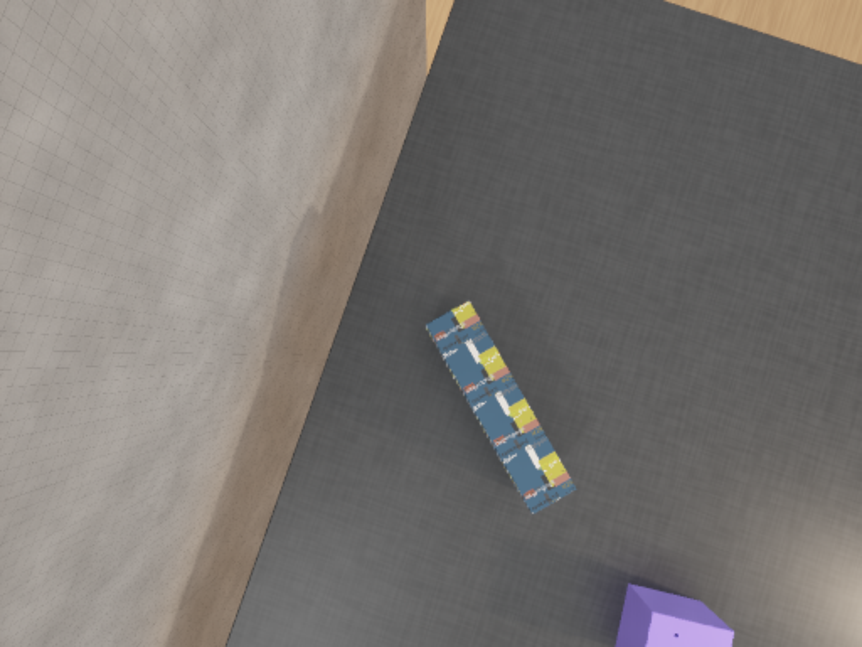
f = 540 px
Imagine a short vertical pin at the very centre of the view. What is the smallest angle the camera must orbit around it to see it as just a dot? 4°
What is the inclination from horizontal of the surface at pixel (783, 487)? 0°
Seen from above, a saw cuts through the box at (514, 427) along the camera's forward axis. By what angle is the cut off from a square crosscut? 61°
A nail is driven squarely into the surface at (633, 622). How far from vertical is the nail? 90°
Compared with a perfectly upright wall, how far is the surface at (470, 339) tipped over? 90°
